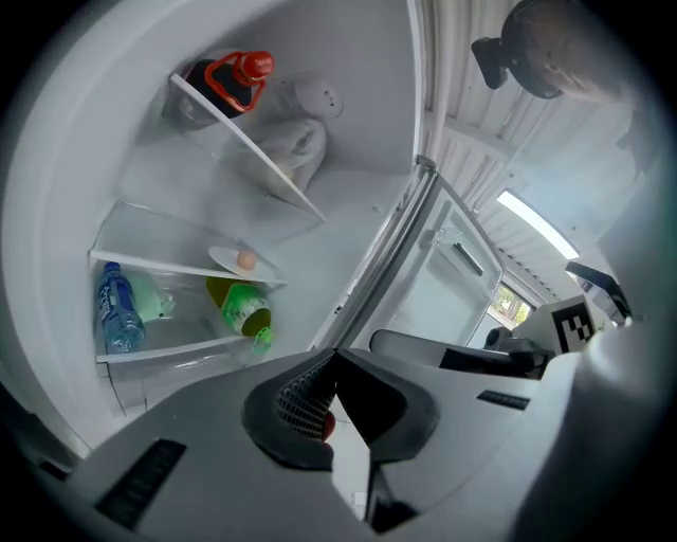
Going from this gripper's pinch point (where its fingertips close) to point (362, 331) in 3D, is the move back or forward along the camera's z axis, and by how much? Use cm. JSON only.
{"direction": "forward", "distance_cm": 25.5}

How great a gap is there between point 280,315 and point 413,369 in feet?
1.362

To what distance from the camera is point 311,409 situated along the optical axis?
3.09 inches

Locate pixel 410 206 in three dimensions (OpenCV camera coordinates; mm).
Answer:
(181, -156, 357)

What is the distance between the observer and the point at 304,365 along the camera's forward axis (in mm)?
81

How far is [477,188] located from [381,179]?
2165mm

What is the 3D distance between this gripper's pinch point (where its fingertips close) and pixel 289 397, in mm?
58

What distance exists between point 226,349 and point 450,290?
0.593 m

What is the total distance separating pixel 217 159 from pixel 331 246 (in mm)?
403

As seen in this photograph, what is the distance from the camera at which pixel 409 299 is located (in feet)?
1.205

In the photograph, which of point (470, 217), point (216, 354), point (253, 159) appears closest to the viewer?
point (216, 354)

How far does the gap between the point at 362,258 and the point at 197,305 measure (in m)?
0.532

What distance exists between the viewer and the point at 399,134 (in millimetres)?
262

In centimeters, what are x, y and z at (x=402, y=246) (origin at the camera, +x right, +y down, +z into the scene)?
(15.1, -5.6, 35.4)

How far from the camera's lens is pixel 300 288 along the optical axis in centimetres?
42.0

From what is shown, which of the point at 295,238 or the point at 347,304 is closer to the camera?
the point at 347,304

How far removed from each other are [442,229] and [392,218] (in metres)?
0.124

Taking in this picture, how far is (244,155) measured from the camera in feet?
1.094

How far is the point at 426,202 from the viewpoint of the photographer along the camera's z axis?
13.67 inches

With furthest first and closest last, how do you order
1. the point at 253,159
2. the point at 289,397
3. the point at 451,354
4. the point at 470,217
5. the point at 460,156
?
the point at 460,156, the point at 470,217, the point at 253,159, the point at 451,354, the point at 289,397

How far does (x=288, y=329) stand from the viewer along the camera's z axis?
0.416 m

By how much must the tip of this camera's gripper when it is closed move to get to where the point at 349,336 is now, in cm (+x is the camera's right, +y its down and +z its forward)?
(2.2, 10.5, 25.8)

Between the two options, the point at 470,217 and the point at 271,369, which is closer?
the point at 271,369

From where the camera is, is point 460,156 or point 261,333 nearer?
point 261,333

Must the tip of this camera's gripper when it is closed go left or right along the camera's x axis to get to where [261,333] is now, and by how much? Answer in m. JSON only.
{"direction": "left", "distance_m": 0.186}

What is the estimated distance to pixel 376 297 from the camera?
1.179 ft

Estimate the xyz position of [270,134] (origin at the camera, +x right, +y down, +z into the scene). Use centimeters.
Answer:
(-17.4, -35.2, 32.3)
